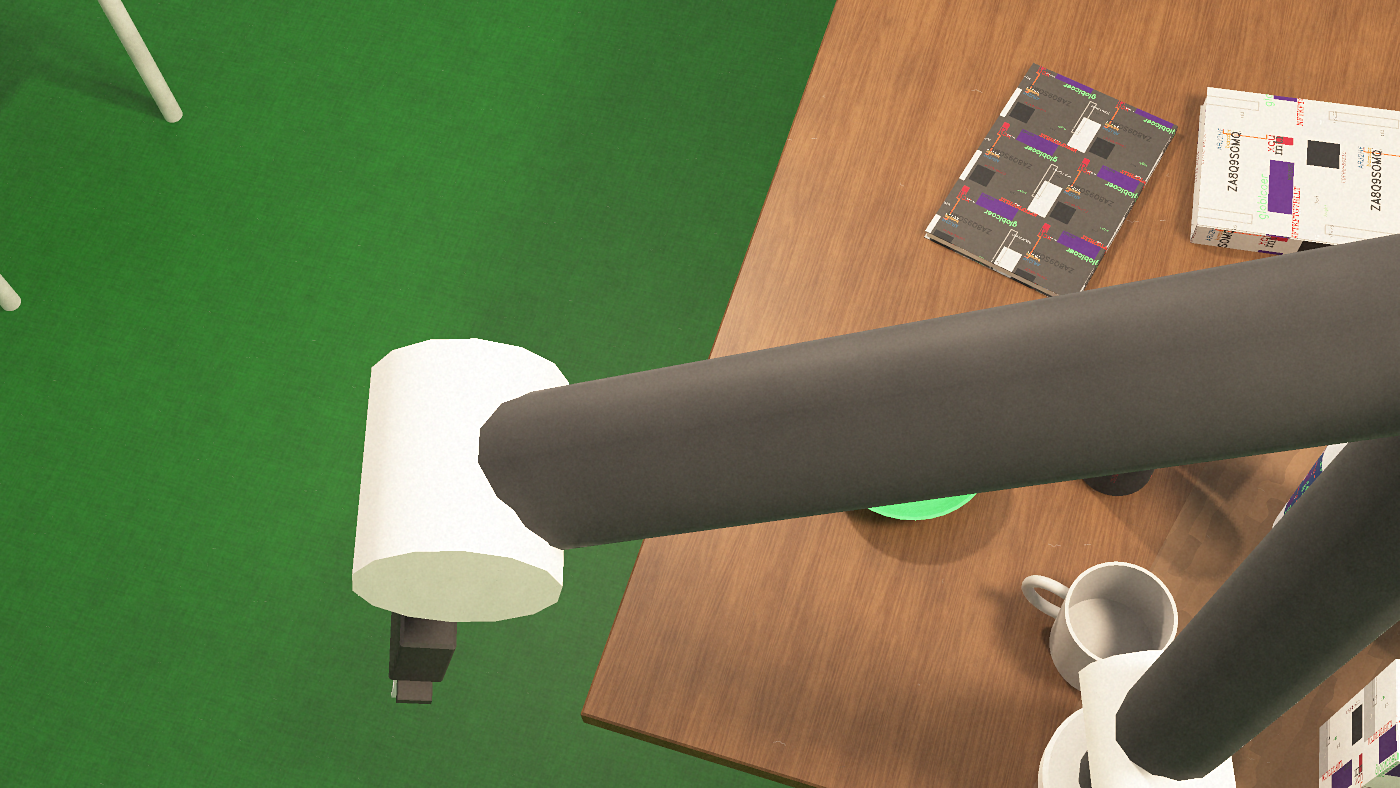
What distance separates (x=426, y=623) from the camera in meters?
0.889

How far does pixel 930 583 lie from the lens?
140.5cm

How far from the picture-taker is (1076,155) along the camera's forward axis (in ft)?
5.187

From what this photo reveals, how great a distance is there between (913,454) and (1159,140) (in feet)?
3.311

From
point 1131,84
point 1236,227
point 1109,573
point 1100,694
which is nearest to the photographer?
point 1100,694

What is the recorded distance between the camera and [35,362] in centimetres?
232.5

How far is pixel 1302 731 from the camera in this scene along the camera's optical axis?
133.2 centimetres

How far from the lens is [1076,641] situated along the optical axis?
1.288 m

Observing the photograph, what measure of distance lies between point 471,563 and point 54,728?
1552mm

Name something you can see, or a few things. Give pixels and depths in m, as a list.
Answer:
- mug (1105, 615): 1.380 m

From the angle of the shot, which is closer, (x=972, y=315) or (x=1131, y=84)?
(x=972, y=315)

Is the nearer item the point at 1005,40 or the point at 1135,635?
the point at 1135,635

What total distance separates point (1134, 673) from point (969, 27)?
76.9 centimetres

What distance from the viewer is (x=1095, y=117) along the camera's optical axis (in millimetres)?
1600

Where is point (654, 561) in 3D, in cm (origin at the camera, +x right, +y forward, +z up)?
(-4.0, 142.6, -14.7)

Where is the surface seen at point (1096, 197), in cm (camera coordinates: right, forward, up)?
(38.0, 155.8, 18.8)

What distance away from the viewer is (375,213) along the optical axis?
2412mm

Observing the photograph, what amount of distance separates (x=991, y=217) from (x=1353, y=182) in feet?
1.110
